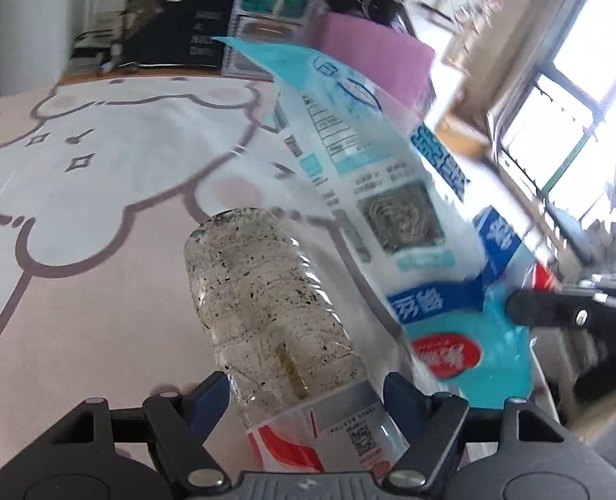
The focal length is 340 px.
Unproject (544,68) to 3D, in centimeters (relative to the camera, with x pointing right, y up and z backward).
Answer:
(196.6, 163.8, -206.9)

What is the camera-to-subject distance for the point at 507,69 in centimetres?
223.3

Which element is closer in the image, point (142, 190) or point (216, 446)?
point (216, 446)

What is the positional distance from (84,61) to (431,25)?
210.4 centimetres

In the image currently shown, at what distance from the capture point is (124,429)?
7.7 cm

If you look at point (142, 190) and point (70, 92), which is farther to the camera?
point (70, 92)

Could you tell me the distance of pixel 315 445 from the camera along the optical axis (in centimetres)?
10.2

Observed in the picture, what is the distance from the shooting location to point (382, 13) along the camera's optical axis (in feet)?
5.102

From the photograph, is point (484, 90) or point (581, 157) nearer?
point (581, 157)

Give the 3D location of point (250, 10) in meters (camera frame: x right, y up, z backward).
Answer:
(-0.298, 1.293, -1.469)

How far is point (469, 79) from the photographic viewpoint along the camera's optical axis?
97.06 inches

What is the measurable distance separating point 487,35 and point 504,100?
0.586 m

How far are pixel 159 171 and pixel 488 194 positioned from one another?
2.481m

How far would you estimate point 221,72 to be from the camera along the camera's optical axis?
1738 mm

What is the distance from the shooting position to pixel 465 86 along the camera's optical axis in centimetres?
251.9

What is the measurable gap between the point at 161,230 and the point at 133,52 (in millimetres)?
1932

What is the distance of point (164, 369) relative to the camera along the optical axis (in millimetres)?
179

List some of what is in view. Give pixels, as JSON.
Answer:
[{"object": "crushed clear plastic bottle", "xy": [262, 295]}, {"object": "wrapper", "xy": [381, 186]}]
